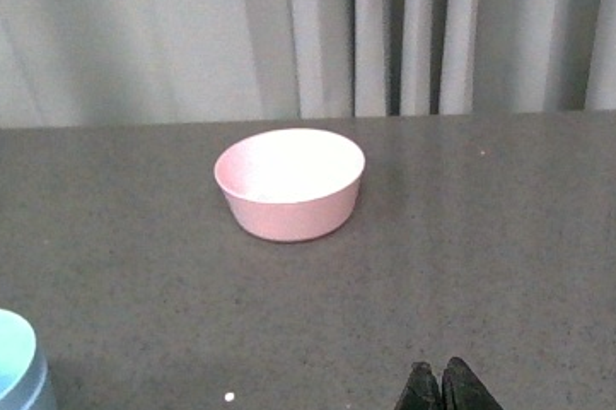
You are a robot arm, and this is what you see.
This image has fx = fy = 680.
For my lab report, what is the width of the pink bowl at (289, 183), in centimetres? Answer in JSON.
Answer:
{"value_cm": 11.1}
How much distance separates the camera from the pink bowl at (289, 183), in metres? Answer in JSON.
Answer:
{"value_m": 0.587}
